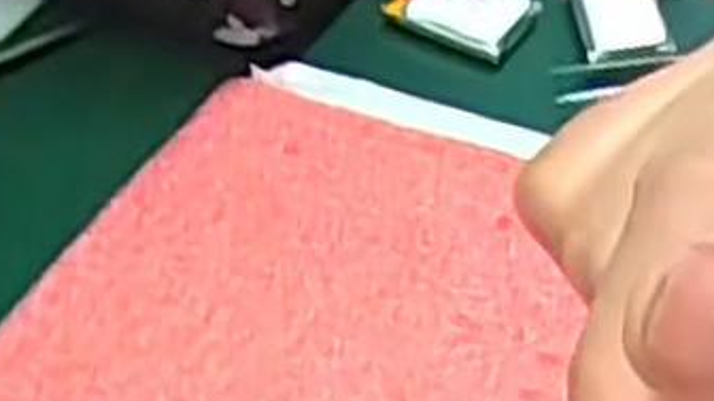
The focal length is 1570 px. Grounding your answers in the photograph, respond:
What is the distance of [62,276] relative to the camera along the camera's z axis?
31.2 cm

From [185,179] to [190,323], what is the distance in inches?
1.53

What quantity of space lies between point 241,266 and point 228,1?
0.067 metres

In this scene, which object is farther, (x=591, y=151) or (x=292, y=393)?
(x=292, y=393)

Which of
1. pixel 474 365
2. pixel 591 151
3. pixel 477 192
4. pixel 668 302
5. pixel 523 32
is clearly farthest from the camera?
pixel 523 32

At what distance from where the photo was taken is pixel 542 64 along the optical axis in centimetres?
35.0

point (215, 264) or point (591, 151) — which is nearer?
point (591, 151)

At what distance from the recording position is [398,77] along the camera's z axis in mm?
354

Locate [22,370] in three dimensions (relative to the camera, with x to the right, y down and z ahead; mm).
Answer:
(-61, 31, 297)

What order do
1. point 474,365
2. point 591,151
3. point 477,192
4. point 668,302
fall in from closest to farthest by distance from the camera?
point 668,302 < point 591,151 < point 474,365 < point 477,192

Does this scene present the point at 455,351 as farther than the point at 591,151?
Yes

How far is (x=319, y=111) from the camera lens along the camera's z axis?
0.335 m

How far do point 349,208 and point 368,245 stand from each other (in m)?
0.011

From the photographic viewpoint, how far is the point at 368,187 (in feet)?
1.047

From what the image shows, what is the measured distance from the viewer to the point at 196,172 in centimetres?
32.7

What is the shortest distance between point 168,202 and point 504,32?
87 mm

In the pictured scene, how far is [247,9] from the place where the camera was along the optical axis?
1.139 ft

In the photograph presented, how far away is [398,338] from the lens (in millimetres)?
293

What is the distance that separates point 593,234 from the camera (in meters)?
0.183

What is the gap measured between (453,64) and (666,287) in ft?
0.707

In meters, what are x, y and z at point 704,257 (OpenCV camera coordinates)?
(0.033, 0.006, 0.148)

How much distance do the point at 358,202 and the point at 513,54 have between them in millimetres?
61

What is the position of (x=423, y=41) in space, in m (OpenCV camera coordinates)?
(0.015, -0.037, 0.363)
